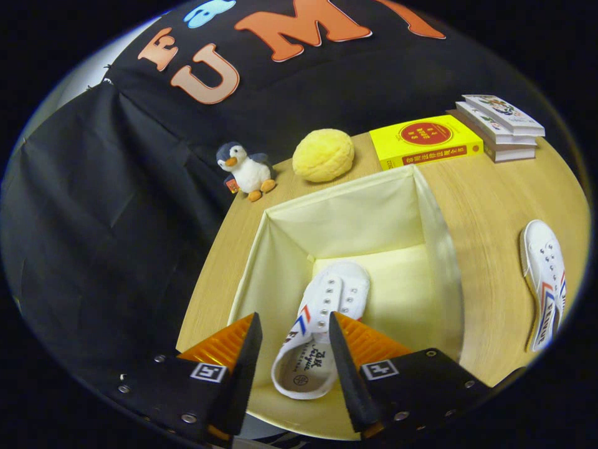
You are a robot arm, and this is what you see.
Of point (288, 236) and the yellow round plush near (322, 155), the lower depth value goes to point (288, 236).
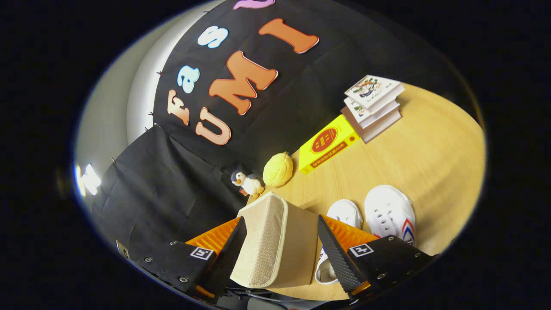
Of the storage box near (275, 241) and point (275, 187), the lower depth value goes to the storage box near (275, 241).
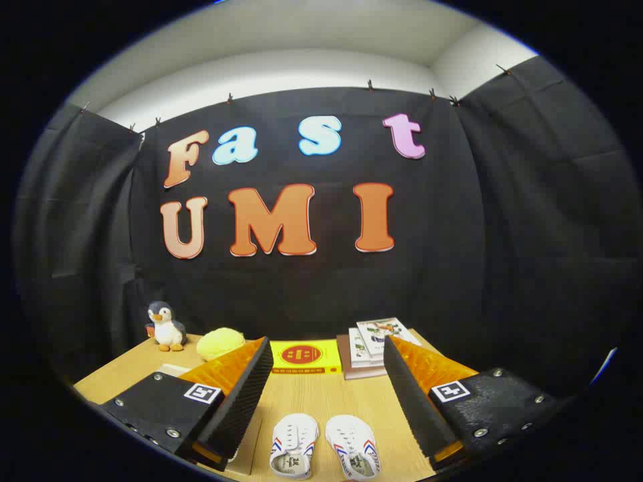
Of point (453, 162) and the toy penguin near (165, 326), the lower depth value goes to the toy penguin near (165, 326).
